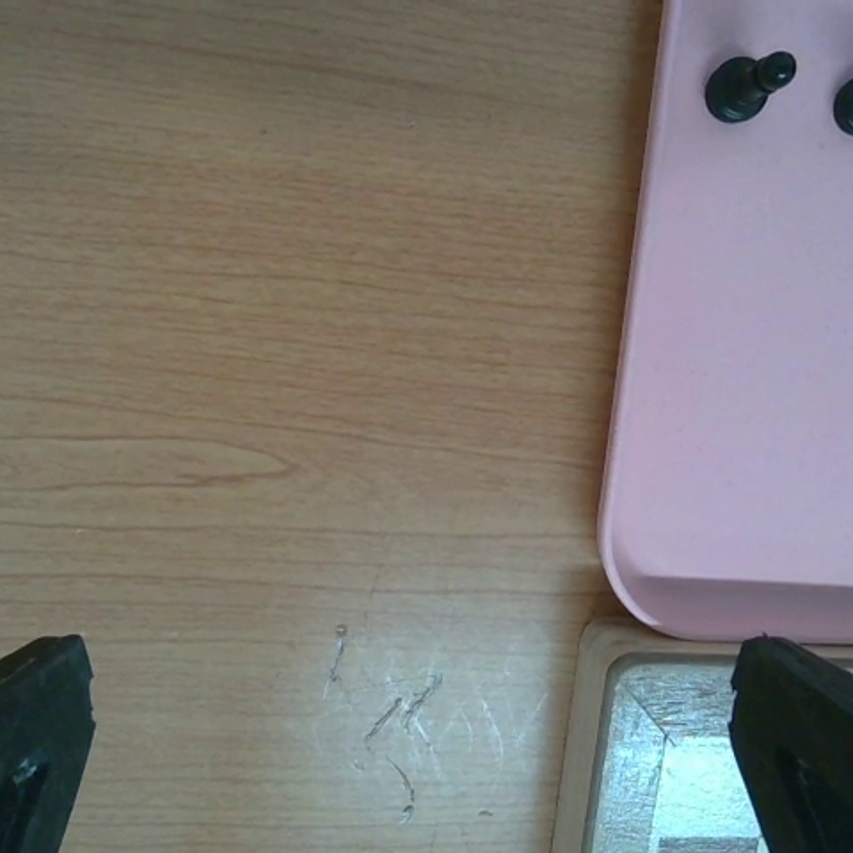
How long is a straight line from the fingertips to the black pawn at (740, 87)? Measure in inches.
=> Distance is 6.5 inches.
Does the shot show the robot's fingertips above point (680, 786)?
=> Yes.
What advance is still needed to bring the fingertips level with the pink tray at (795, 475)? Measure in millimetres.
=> Roughly 108 millimetres ahead of the tips.
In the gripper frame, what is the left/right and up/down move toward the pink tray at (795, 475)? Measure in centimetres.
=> Move the gripper 11.3 centimetres right and 2.6 centimetres down.
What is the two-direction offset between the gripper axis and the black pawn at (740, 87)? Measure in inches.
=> It's 3.2 inches right and 3.0 inches up.
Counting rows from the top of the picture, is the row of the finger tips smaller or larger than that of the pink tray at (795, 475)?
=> The row number is larger for the finger tips.
